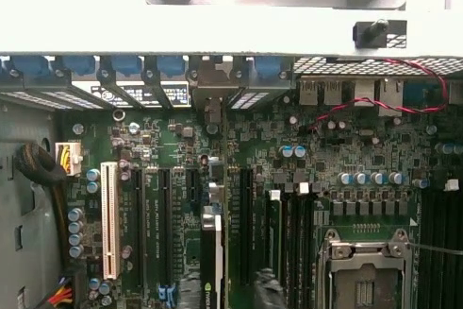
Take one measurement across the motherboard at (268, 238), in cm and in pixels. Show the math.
Real span ≈ 27.3 cm
Edges: (73, 259), (422, 222)
Apparent span = √((422 − 73)² + (259 − 222)²) = 351 px
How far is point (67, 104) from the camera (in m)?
0.24
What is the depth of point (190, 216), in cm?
28.4
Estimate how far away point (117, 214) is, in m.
0.28
